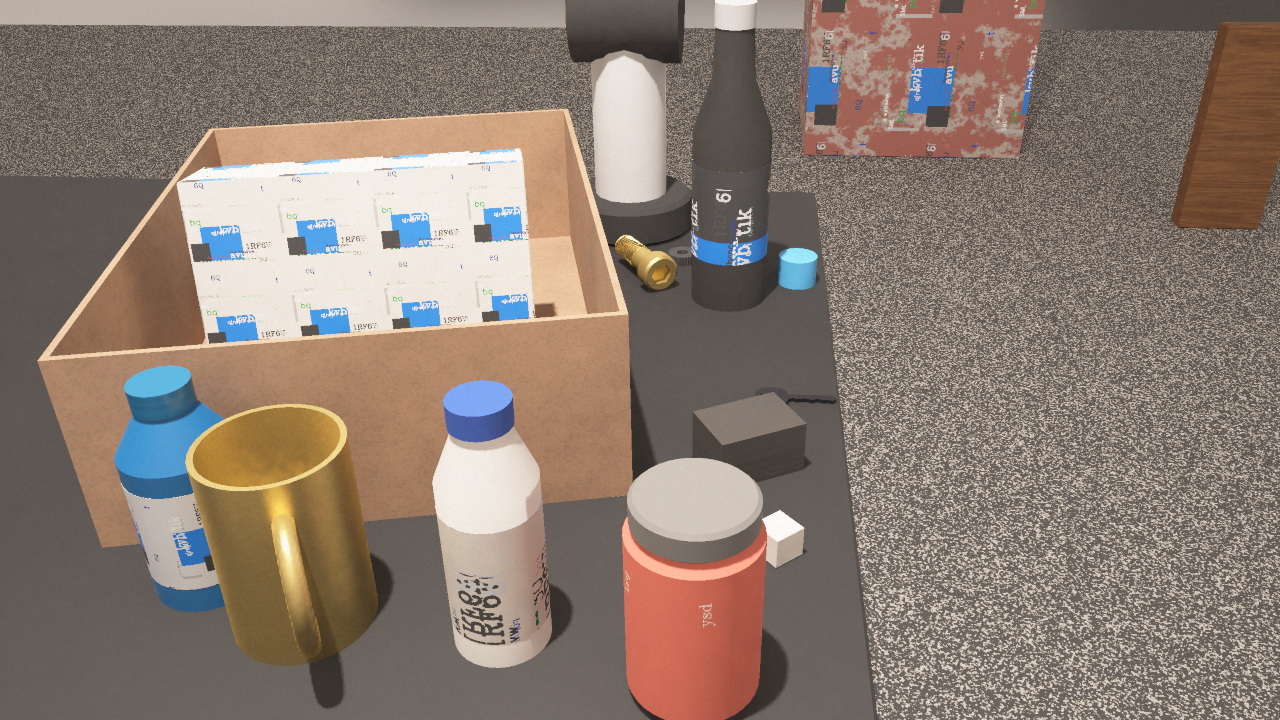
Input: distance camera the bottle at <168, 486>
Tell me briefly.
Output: The distance from the camera to the bottle at <168, 486> is 49.6 centimeters.
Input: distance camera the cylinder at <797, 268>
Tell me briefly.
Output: The distance from the camera to the cylinder at <797, 268> is 84.6 centimeters.
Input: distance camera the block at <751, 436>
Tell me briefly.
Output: The distance from the camera to the block at <751, 436> is 60.7 centimeters.
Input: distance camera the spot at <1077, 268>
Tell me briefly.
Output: The distance from the camera to the spot at <1077, 268> is 253.1 centimeters.
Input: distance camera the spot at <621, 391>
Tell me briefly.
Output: The distance from the camera to the spot at <621, 391> is 57.9 centimeters.
